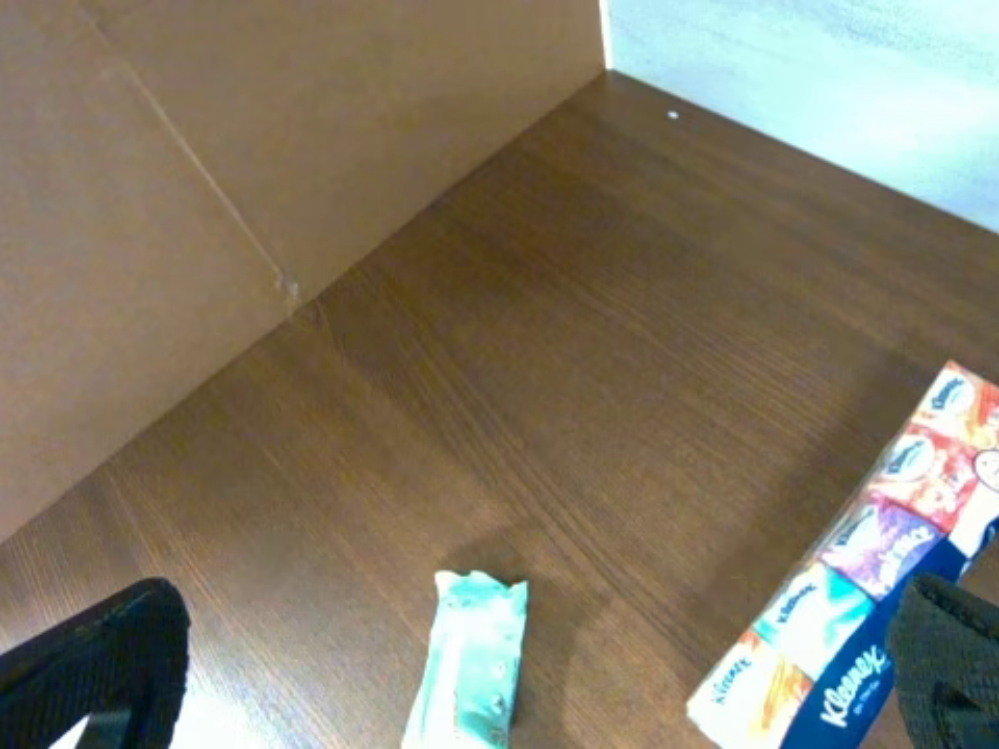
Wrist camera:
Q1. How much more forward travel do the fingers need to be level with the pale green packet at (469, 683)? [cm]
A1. About 19 centimetres along the axis.

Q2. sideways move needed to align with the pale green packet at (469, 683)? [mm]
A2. Best guess: 54 millimetres to the left.

